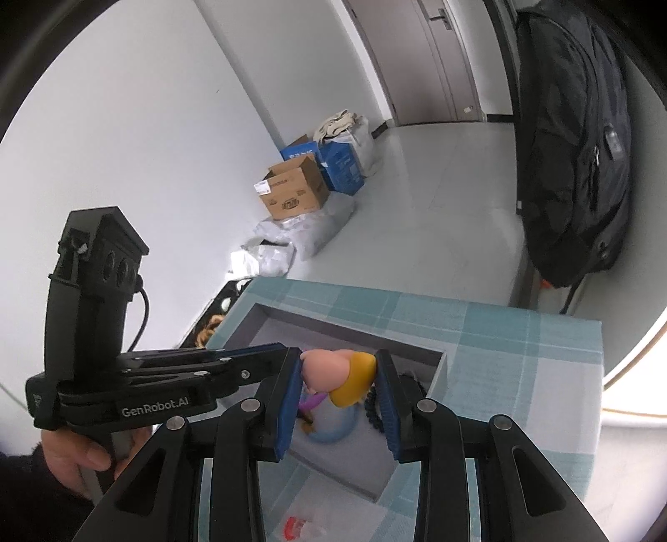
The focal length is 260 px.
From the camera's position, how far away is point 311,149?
1.082m

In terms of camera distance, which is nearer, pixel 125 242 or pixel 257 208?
pixel 125 242

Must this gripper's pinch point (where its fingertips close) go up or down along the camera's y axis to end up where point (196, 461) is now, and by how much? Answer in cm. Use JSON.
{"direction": "down", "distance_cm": 1.8}

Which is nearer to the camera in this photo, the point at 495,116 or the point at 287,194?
the point at 287,194

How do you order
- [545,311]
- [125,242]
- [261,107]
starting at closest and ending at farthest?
[125,242] < [545,311] < [261,107]

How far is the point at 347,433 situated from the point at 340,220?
1.028 meters

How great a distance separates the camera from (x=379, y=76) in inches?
64.59

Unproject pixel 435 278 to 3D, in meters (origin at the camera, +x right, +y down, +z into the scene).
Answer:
(0.300, -0.034, 0.774)

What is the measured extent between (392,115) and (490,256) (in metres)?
1.901

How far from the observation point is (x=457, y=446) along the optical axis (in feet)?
0.182

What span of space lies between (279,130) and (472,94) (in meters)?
1.575

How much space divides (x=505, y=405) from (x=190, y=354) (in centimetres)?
22.7

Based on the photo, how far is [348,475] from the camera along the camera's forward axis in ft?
0.509

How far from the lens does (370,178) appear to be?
4.609 feet

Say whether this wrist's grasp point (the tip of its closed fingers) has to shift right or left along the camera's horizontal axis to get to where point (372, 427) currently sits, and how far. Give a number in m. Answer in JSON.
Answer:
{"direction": "right", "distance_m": 0.024}

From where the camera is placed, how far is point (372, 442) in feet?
0.549

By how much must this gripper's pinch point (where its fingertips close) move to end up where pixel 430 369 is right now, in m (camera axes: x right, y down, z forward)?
(0.059, 0.017, 0.030)

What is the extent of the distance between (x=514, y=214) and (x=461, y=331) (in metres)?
0.904

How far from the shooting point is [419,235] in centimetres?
93.0

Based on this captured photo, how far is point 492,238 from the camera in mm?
781

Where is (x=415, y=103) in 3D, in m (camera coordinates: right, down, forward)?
(0.652, -1.618, 1.736)

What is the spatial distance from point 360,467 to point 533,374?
5.89 inches

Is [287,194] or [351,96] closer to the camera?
[287,194]

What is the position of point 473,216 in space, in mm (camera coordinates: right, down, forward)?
(526, -287, 890)

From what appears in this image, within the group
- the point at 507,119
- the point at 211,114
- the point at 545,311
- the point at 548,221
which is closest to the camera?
the point at 548,221

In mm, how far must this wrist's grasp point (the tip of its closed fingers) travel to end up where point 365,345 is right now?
61

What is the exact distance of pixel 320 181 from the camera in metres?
1.082
